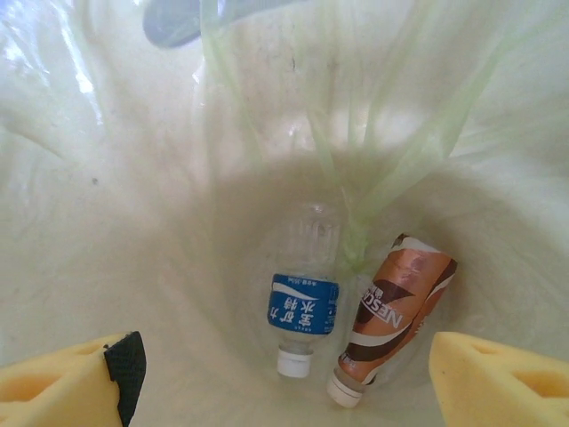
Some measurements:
The blue-labelled bottle seen at (304, 307) and the brown-labelled bottle seen at (391, 311): distance? Roughly is fine. 3 inches.
Estimate how far from the lens the brown-labelled bottle seen at (391, 311) is. Roughly is fine. 12 inches.
length the brown-labelled bottle seen at (391, 311) please
Roughly is fine. 7 inches.
Before I do anything, I need to know how wide the brown-labelled bottle seen at (391, 311) is. Roughly is fine. 2 inches.
